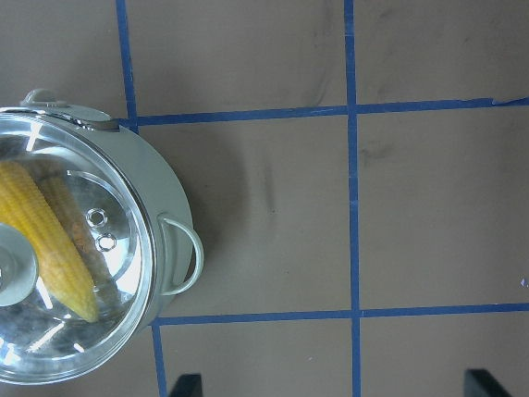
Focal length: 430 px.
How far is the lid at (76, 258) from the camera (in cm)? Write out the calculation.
True span ~ 21.1 cm
Opposite edges: (76, 133), (76, 375)
Apparent span = 375 - 133 = 242 px
Distance from the camera = focal length * true span / apparent span = 430 * 21.1 / 242 = 37.5 cm
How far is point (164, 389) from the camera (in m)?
0.534
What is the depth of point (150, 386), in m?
0.534
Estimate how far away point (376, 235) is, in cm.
49.2
